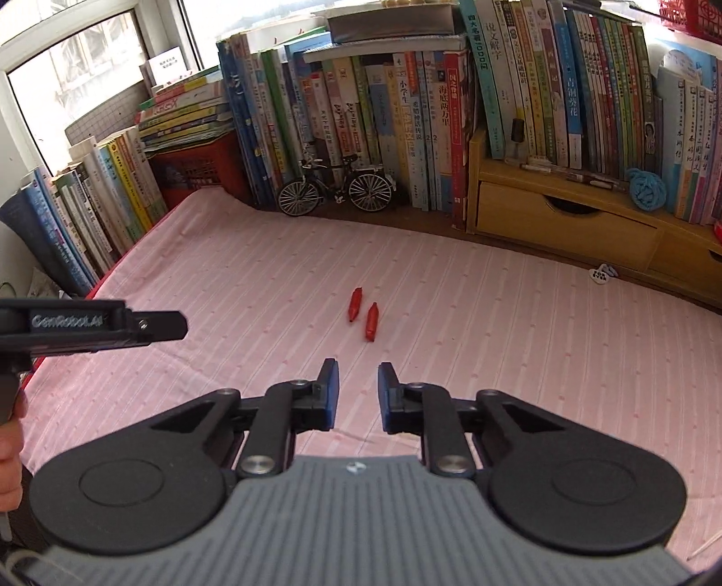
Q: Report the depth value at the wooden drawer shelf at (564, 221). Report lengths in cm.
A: 34 centimeters
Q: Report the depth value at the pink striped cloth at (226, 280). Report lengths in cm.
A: 44 centimeters
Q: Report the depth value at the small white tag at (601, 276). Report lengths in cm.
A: 33 centimeters
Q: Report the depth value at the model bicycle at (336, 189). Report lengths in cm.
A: 49 centimeters
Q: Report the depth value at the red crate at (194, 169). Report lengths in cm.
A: 54 centimeters
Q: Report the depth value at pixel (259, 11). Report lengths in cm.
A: 55 centimeters
